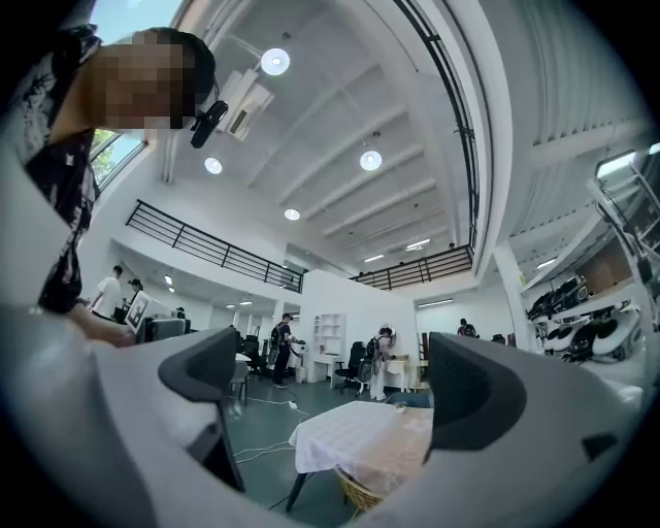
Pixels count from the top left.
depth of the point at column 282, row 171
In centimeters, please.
Depth: 488 centimeters.
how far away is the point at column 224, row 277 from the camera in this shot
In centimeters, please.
Around 417 centimeters.
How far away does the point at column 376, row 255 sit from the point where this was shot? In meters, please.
It's about 7.92 meters away.
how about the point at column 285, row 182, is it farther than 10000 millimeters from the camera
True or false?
False
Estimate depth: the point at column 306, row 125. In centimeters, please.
Roughly 357 centimeters from the viewpoint.
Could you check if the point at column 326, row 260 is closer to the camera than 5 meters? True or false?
False
